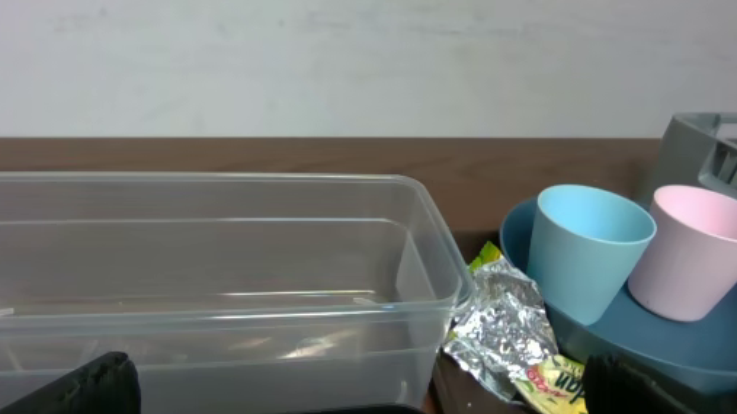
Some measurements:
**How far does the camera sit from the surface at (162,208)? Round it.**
I'd estimate 30 cm.

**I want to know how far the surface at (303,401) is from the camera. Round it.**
Its depth is about 25 cm.

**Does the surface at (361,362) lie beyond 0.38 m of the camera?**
No.

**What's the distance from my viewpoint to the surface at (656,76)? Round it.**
Estimated at 66 cm.

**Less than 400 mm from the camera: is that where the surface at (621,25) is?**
No.

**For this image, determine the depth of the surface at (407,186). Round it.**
31 cm from the camera.

